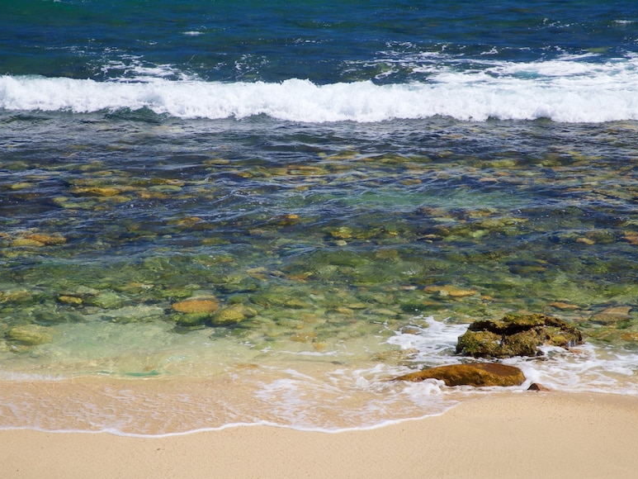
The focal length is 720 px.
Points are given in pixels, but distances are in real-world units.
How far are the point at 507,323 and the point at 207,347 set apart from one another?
6.42 ft

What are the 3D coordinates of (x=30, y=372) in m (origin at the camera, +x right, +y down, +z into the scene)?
(-1.76, 0.81, 4.38)

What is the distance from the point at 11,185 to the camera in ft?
27.5

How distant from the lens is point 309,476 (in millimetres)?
3220

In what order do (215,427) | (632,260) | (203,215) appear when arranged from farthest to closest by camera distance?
(203,215) > (632,260) > (215,427)

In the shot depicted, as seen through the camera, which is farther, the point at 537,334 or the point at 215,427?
the point at 537,334

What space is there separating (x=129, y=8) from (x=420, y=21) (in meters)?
8.37

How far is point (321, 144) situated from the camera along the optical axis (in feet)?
34.8

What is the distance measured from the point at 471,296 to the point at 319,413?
2.13 metres

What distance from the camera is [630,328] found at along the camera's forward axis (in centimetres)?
496

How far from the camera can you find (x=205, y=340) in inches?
191

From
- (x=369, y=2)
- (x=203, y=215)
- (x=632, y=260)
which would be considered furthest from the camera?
(x=369, y=2)

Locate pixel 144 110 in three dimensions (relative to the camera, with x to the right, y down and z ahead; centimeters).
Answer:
(-312, -230, 1279)

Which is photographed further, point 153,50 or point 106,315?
point 153,50

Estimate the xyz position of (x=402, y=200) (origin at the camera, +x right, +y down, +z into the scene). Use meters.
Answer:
(0.91, -0.43, 7.85)

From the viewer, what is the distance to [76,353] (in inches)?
183

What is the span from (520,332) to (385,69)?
11.2m

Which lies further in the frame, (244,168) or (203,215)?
(244,168)

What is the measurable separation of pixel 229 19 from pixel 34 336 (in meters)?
16.2

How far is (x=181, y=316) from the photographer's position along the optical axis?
5.21 m

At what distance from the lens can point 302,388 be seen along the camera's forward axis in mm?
4159

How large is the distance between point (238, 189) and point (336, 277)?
9.14 ft

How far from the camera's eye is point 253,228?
23.1ft
